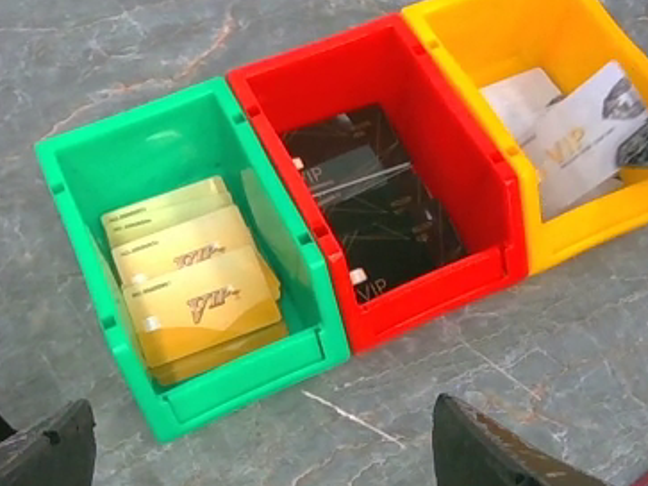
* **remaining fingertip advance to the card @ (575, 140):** 0.283m
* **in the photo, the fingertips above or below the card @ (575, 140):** below
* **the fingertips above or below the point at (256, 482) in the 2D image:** above
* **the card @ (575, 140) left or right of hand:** right
